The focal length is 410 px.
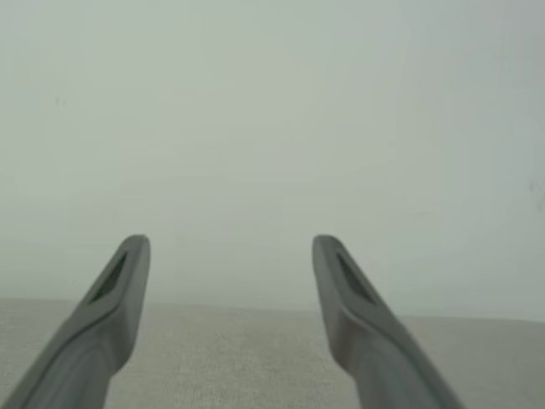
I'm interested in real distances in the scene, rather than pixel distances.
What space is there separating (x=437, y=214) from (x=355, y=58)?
0.253m

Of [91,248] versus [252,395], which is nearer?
[252,395]

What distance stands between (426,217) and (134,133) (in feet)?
1.506

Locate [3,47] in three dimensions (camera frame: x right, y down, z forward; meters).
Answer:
(-0.424, -0.250, 0.611)

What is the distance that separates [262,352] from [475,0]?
0.512 metres

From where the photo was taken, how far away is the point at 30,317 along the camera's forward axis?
45.5 centimetres

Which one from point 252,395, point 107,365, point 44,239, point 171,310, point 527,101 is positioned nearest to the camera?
point 107,365

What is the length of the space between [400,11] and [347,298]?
1.888 feet

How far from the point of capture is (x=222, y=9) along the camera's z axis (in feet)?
1.908

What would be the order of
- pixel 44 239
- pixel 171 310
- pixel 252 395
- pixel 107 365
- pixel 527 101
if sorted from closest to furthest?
1. pixel 107 365
2. pixel 252 395
3. pixel 171 310
4. pixel 527 101
5. pixel 44 239

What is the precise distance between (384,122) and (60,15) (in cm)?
50.1

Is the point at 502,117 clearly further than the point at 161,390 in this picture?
Yes

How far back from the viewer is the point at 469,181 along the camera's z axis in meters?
0.618

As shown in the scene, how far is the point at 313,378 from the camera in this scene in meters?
0.358

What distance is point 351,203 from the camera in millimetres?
636

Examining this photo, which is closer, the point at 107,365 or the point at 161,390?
the point at 107,365

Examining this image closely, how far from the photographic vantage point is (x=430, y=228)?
25.11 inches

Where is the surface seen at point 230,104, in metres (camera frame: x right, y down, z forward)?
(-0.063, -0.148, 0.612)

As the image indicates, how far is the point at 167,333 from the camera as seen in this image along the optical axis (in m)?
0.423

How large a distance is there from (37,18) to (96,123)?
7.00 inches

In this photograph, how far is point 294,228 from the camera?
651mm

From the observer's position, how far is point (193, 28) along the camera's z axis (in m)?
0.589

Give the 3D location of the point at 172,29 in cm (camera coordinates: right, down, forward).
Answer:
(-14.5, -25.2, 59.1)
